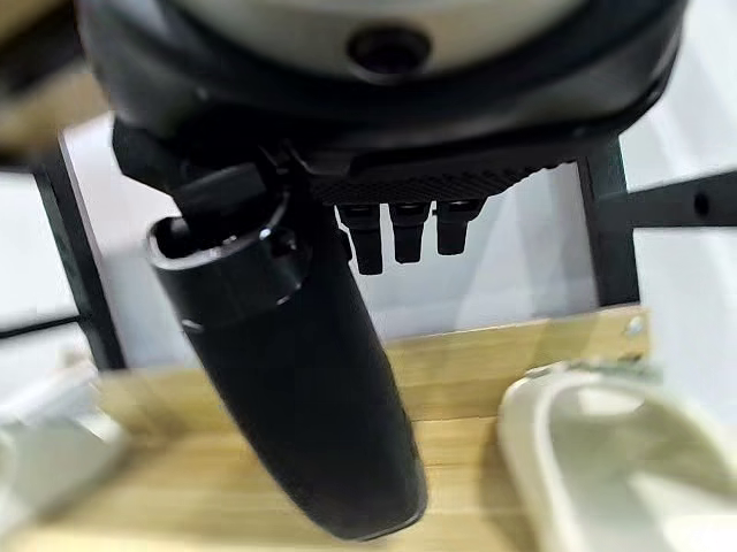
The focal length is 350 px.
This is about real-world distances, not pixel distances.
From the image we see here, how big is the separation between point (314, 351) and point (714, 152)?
1.280 feet

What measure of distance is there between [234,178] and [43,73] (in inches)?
11.47

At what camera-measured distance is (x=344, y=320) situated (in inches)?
2.68

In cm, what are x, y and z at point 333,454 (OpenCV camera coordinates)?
(-0.7, 3.6, 7.4)

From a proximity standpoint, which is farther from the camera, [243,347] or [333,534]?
[333,534]

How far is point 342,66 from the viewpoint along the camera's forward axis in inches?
1.76

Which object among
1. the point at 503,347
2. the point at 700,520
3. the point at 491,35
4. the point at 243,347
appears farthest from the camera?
the point at 503,347

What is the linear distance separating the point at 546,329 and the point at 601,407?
5.8cm

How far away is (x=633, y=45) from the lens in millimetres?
40

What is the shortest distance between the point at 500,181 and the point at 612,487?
0.616 feet

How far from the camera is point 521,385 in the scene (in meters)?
0.234

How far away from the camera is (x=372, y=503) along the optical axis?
0.275 feet

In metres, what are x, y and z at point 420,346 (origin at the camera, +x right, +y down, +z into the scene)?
(0.041, 0.046, 0.267)

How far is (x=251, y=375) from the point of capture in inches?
2.48

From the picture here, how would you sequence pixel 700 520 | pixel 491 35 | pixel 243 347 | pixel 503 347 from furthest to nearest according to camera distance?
pixel 503 347 → pixel 700 520 → pixel 243 347 → pixel 491 35

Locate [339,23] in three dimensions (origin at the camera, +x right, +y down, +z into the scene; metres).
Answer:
(-0.003, -0.030, 0.039)

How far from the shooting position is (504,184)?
6.9 centimetres

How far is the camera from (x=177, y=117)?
0.051 metres

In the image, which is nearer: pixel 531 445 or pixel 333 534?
pixel 333 534

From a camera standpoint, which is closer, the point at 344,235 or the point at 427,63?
the point at 427,63

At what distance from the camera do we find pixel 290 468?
2.87 inches

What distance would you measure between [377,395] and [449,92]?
0.058 metres

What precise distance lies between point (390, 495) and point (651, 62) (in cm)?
9.4
